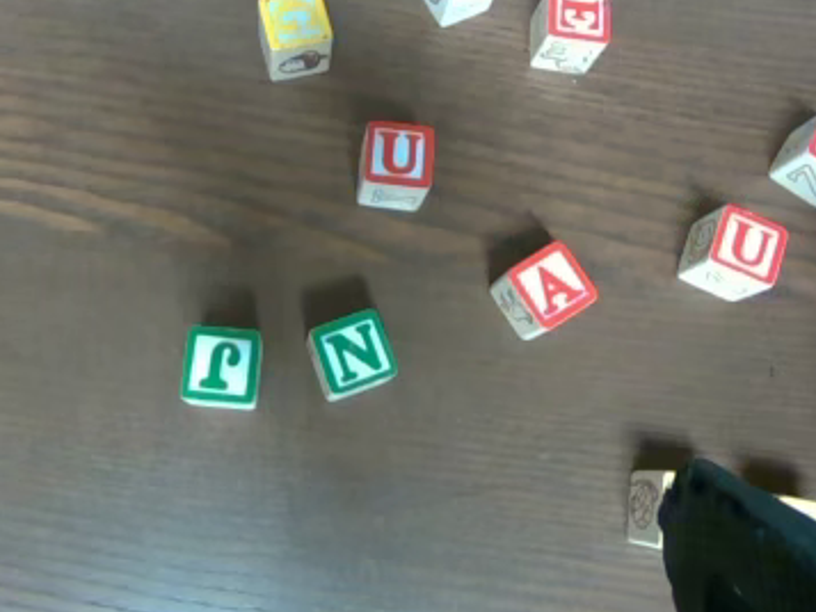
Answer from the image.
To bring the tool in line with the yellow-faced cube seen at (293, 10), nudge it left.
In the left-right direction, the green-lettered cube seen at (222, 352) is displaced from the claw by 4 cm left.
The arm's lateral step to align the jaws with the red-faced cube seen at (542, 293) is 10 cm right.
In the gripper's forward direction, the gap from the tips to the yellow-faced cube seen at (293, 10) measures 29 cm.
In the gripper's forward direction, the gap from the tips to the red-faced cube seen at (542, 293) measures 20 cm.
